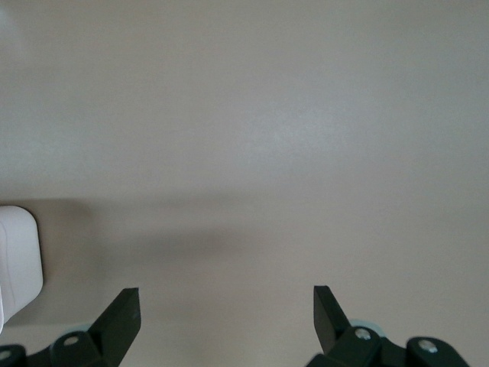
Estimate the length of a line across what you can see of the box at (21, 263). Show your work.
Real span ≈ 18.2 cm
Edge pixels: (21, 208), (21, 309)
Span in the image = 309 - 208 = 101 px
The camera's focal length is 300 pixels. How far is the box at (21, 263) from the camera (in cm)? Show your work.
Depth = focal length × real span / span in the image = 300 × 18.2 / 101 = 54.1 cm
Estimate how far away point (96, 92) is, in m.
0.562
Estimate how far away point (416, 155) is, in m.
0.564
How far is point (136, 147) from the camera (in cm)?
57.1
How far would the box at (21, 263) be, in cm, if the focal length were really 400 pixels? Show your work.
Depth = focal length × real span / span in the image = 400 × 18.2 / 101 = 72.1 cm
